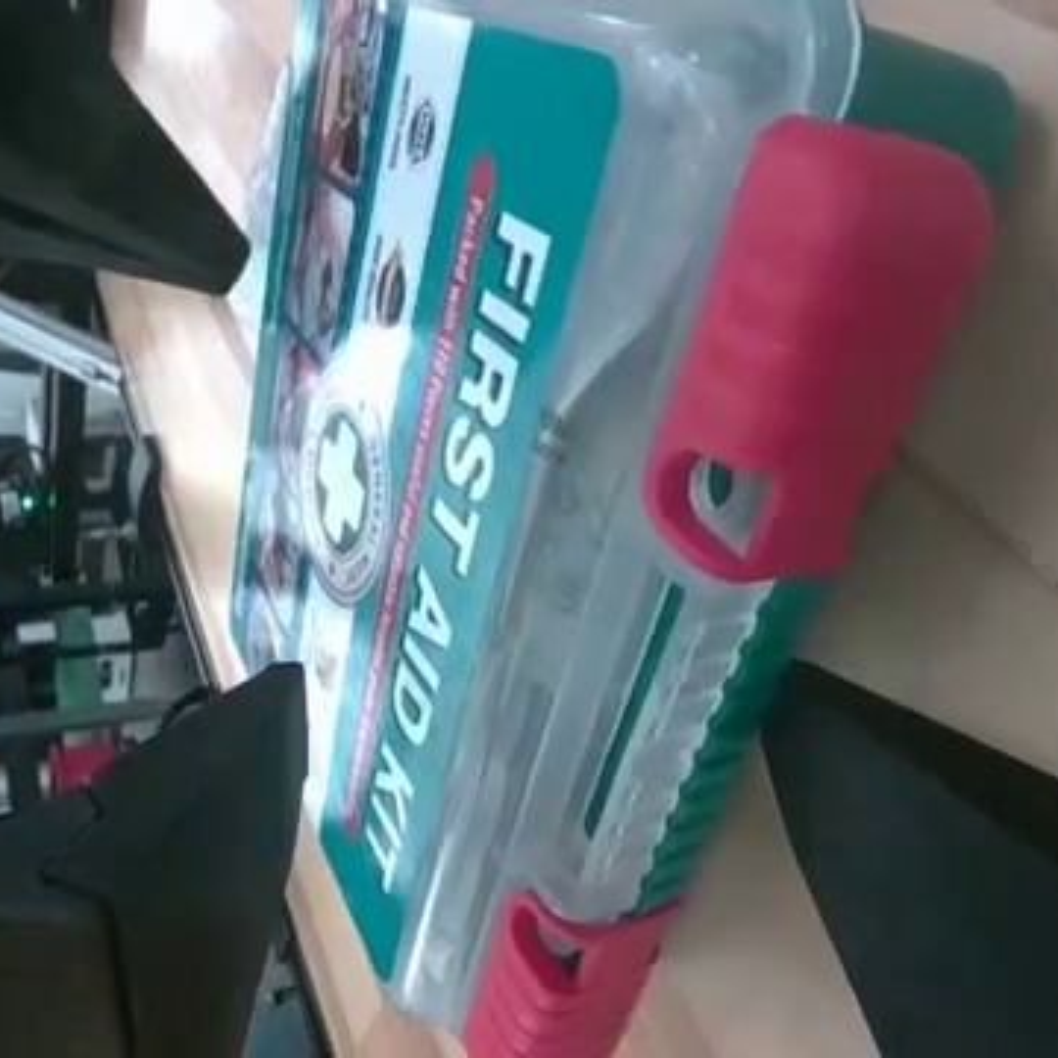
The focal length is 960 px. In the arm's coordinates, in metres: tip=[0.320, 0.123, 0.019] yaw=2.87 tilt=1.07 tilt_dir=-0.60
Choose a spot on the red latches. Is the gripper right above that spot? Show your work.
Red latches: pixel (794, 324)
Where the gripper would land: (541, 699)
Gap right in the picture ≈ 0.032 m
Gap up in the picture ≈ 0.038 m
Picture right, in the arm's axes = (cos(yaw), sin(yaw)) = (cos(2.87), sin(2.87)) = (-0.963, 0.268)
Picture up, in the arm's axes = (-sin(yaw), cos(yaw)) = (-0.268, -0.963)
Move = gap right × picture right + gap up × picture up = 0.032 × (-0.963, 0.268) + 0.038 × (-0.268, -0.963) = (-0.041, -0.028) m
New position = tip + move = (0.320, 0.123) + (-0.041, -0.028) = (0.279, 0.095) m
Length of the move = √((-0.041)² + (-0.028)²) = 0.050 m
Lined up (within 0.02 m)? 0.050 ≥ 0.02, so no
